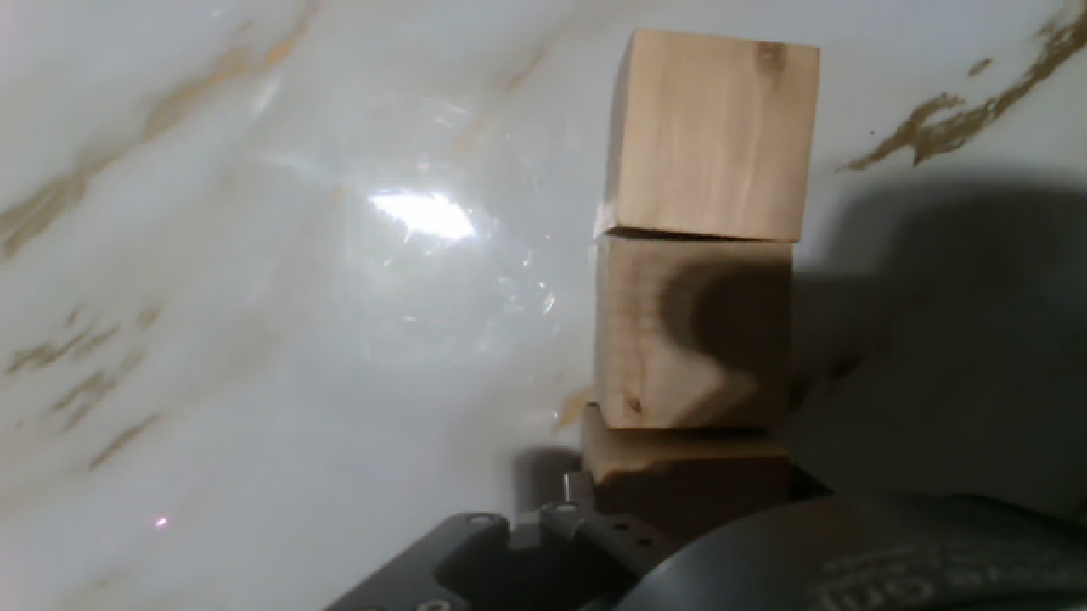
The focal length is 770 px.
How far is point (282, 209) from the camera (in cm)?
24.5
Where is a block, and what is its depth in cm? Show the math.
Location: (715, 94)
Endpoints: (699, 233), (719, 37)
Span in the image = √((719 − 699)² + (233 − 37)²) = 197 px
Actual span ≈ 5.0 cm
Depth = focal length × actual span / span in the image = 770 × 5.0 / 197 = 19.5 cm
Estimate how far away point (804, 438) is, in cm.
25.2
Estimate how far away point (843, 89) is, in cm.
24.5
